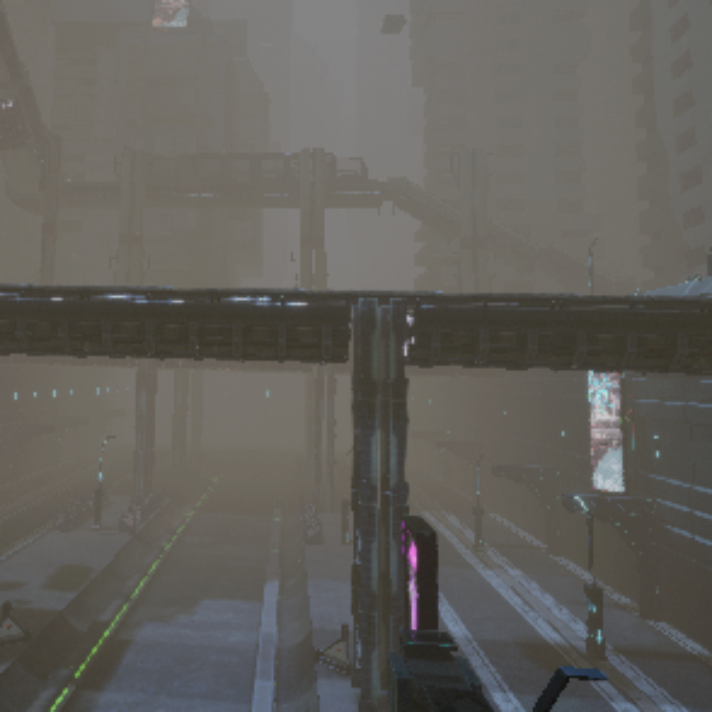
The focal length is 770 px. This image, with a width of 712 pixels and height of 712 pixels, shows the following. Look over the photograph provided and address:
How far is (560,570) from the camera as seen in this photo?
150 ft

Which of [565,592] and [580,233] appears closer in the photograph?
[565,592]

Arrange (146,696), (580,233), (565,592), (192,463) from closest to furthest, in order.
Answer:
(146,696)
(565,592)
(192,463)
(580,233)

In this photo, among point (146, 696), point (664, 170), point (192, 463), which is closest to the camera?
point (146, 696)

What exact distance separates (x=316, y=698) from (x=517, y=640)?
33.2 ft

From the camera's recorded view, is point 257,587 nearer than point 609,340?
No

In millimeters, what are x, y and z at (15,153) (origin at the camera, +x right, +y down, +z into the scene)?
(-30808, -18241, 63888)

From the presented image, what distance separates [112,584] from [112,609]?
17.3ft

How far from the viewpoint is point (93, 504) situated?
5144cm

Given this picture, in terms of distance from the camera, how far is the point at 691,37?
62595 mm

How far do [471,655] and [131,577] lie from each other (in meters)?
16.7

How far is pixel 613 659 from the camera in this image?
3164 centimetres

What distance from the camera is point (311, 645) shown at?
99.9ft

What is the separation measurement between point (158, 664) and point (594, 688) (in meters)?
14.8

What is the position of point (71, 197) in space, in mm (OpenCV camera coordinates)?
(-27591, -15300, 69705)

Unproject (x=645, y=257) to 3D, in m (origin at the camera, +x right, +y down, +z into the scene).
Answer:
(23.34, -8.84, 71.48)

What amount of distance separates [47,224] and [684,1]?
176ft

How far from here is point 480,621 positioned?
34.9 metres

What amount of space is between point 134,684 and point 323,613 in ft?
29.4

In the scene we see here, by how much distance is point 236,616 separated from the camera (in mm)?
36069

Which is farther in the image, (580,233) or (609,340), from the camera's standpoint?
(580,233)

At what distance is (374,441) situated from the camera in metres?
23.8

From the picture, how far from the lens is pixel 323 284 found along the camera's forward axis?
69.0 metres
